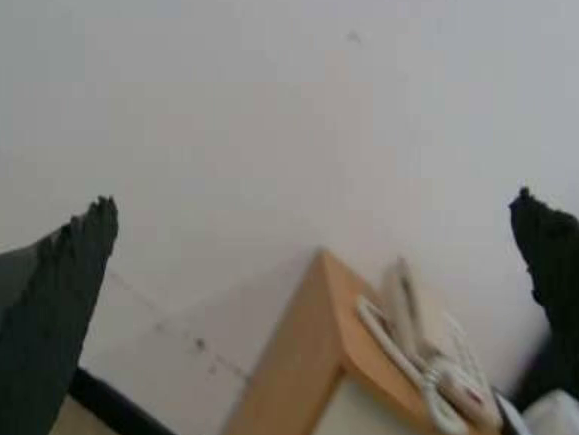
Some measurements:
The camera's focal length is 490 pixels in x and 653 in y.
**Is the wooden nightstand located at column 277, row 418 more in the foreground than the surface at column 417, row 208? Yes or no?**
Yes

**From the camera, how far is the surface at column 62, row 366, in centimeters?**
9.4 centimeters

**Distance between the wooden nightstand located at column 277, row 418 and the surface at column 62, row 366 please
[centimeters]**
58.4 centimeters

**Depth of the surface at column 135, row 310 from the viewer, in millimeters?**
879 millimeters

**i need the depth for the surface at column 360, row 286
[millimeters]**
808 millimeters

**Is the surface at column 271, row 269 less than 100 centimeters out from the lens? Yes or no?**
Yes

